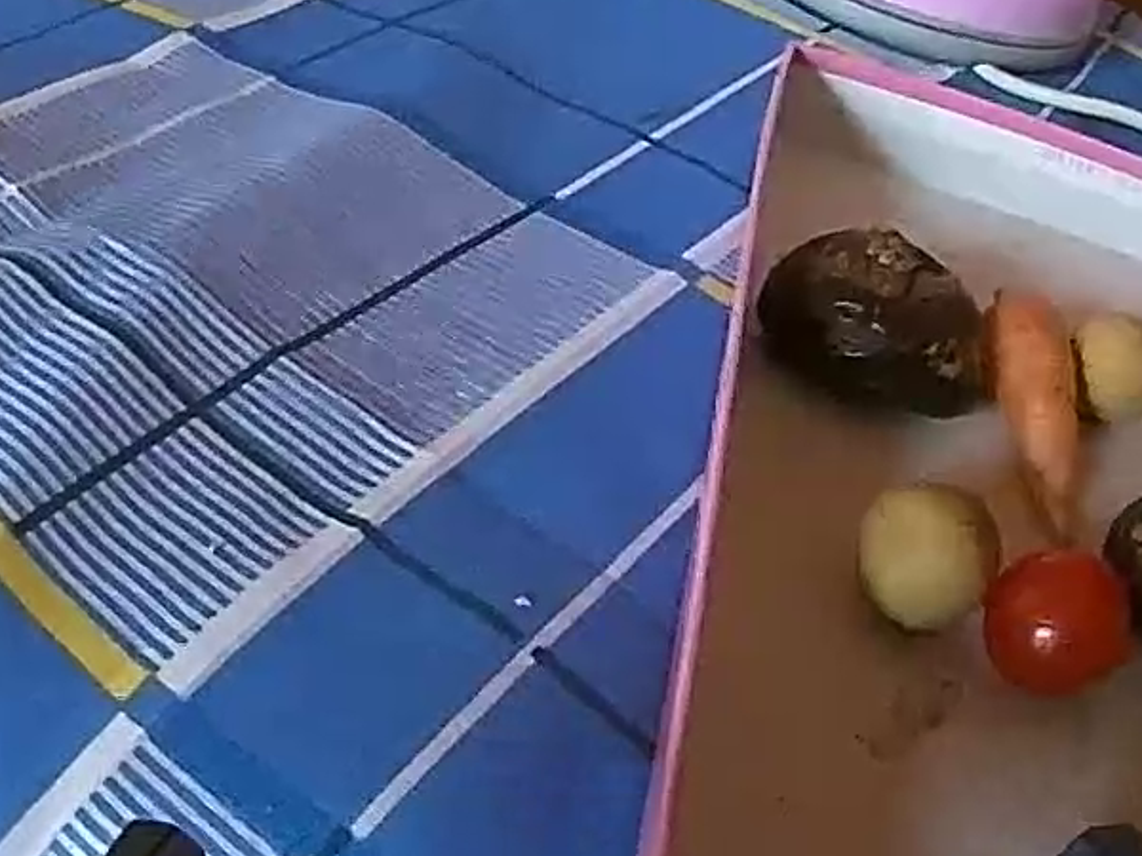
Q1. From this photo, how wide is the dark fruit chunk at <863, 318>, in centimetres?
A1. That'd be about 4.8 cm.

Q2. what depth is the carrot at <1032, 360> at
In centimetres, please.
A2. It's about 24.1 cm away.

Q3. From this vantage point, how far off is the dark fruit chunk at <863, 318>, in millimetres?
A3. 229 mm or so.

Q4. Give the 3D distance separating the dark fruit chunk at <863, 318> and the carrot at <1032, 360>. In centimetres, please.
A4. It's about 4.3 cm.

